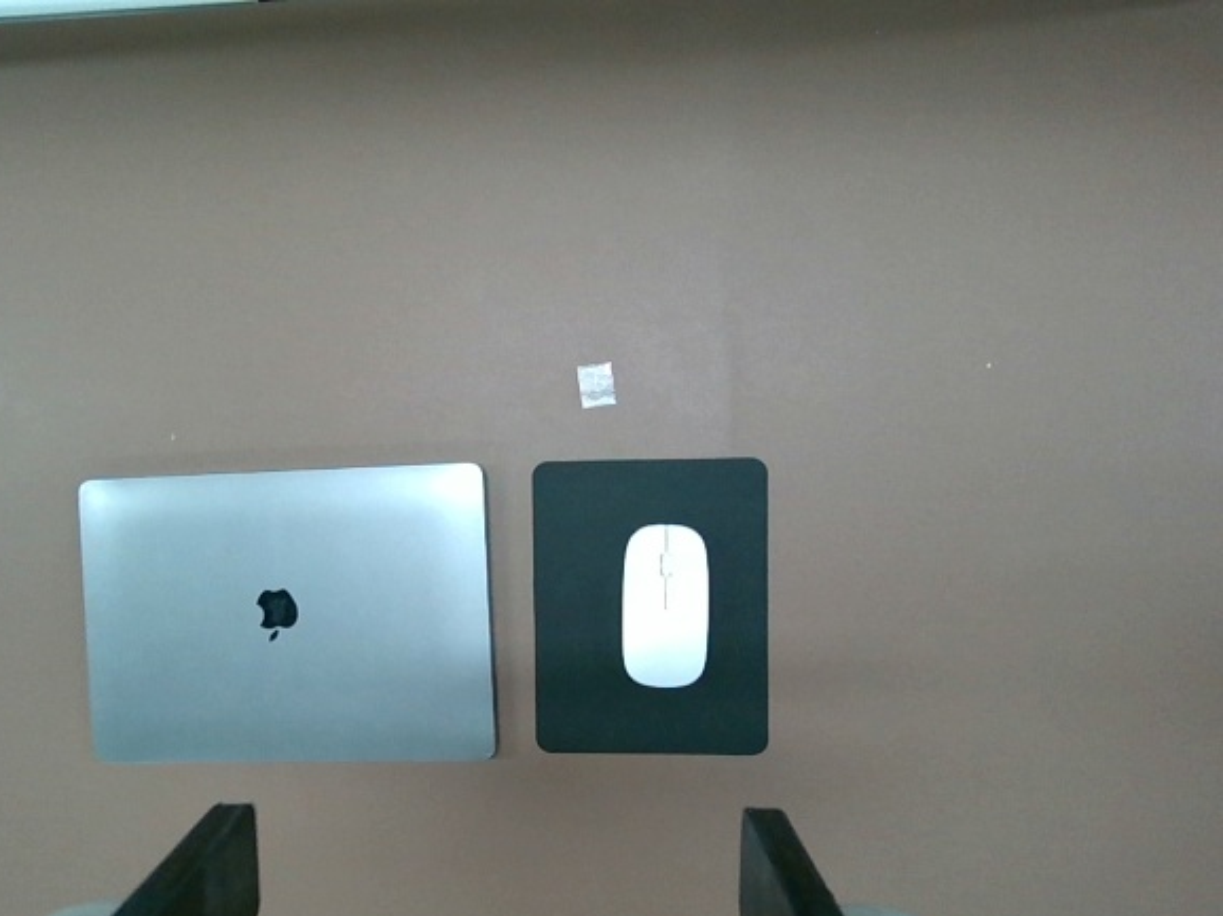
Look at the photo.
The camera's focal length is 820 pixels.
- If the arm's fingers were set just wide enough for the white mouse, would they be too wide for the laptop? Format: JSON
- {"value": "no"}
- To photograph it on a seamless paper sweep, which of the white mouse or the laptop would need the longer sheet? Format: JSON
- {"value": "the laptop"}
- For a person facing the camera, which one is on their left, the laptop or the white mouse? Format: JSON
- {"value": "the white mouse"}
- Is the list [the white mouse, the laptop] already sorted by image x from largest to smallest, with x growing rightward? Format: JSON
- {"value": "yes"}
